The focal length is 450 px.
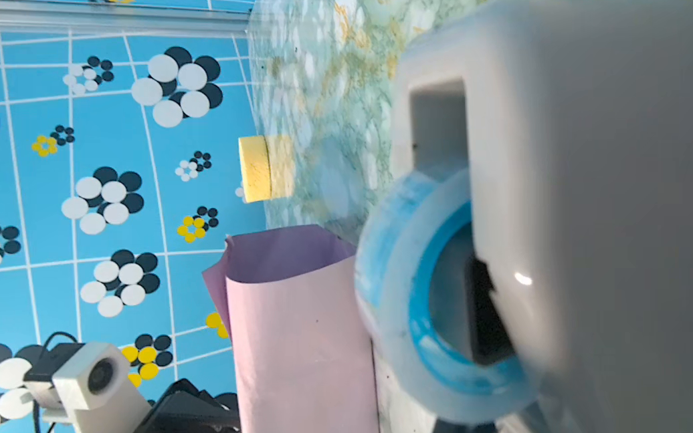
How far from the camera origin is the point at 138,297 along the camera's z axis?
95.5 centimetres

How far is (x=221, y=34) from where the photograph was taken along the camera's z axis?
0.922 metres

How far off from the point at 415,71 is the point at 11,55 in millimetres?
975

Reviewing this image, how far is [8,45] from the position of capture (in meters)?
0.860

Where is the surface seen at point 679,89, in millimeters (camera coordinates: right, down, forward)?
(51, -18, 58)

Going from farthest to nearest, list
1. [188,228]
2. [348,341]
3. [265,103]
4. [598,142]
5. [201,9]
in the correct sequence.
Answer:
[188,228] > [201,9] > [265,103] > [348,341] > [598,142]

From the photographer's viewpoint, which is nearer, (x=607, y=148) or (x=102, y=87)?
(x=607, y=148)

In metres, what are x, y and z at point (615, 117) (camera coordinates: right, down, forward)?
(0.038, -0.013, 0.056)

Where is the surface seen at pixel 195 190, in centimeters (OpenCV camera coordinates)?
(-27.3, -5.3, 95.5)

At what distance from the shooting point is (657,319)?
0.209 feet

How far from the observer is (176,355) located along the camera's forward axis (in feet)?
3.231

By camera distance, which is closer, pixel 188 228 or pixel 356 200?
pixel 356 200

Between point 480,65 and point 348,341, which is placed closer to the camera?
point 480,65

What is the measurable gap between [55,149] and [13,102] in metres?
0.088

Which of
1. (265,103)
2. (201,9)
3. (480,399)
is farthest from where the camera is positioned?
(201,9)

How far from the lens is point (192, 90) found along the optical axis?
0.930 meters

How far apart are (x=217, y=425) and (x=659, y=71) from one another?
0.388 metres

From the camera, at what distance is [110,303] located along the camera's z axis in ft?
3.100

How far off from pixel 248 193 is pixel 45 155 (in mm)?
368

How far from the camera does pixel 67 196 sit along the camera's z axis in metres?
0.908

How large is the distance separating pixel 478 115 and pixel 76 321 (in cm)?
100.6

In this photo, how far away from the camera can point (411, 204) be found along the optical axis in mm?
76

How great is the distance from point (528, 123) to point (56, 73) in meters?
0.987
